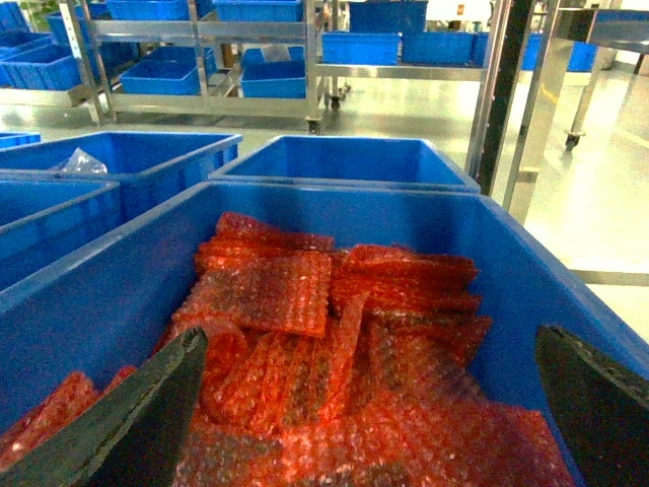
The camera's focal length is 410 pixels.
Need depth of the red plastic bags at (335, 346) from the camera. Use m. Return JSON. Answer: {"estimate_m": 0.325}
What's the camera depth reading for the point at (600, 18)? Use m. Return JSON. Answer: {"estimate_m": 0.611}
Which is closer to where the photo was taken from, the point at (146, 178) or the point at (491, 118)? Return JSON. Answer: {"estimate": "point at (146, 178)"}
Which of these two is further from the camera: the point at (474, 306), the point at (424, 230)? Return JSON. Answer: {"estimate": "point at (424, 230)"}
